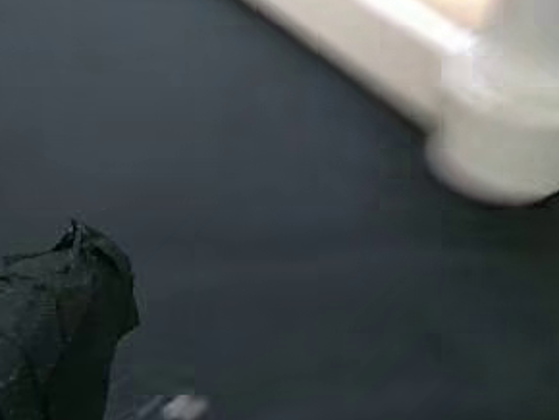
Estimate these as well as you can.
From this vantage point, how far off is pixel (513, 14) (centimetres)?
Approximately 23.5 centimetres.
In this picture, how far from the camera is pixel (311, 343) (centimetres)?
20.6 centimetres from the camera.
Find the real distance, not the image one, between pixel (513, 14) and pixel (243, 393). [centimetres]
It comes to 13.8 centimetres.
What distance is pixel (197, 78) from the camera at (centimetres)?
I'd estimate 31.5 centimetres.
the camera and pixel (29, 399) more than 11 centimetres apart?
No
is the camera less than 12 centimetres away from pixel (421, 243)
No
